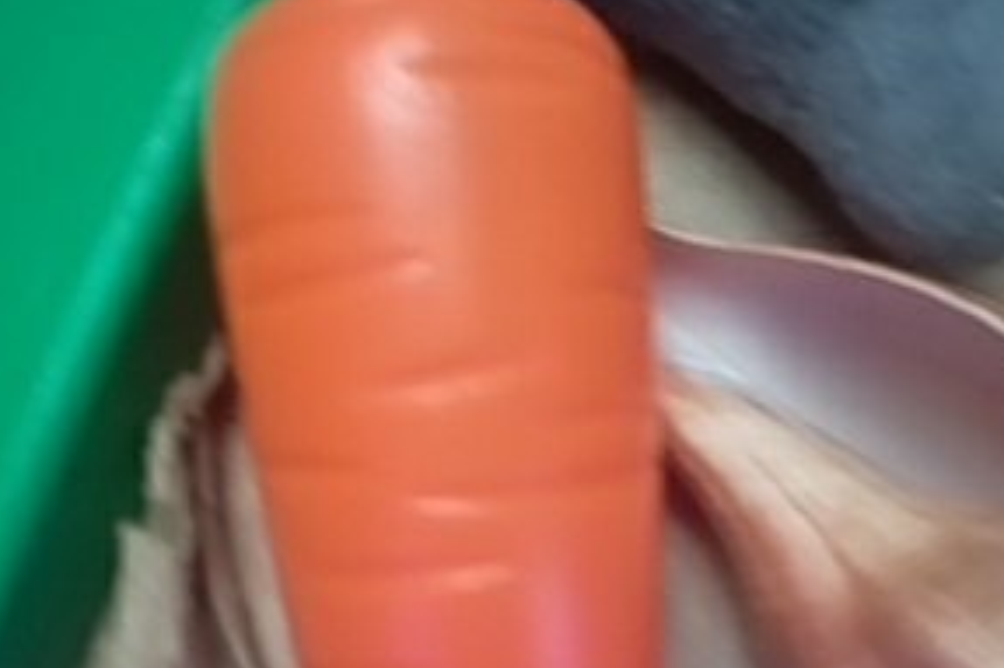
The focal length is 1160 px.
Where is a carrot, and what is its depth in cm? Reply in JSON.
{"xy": [425, 197], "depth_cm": 6.5}
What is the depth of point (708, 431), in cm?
8.3
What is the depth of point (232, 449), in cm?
8.5
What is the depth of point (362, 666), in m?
0.07
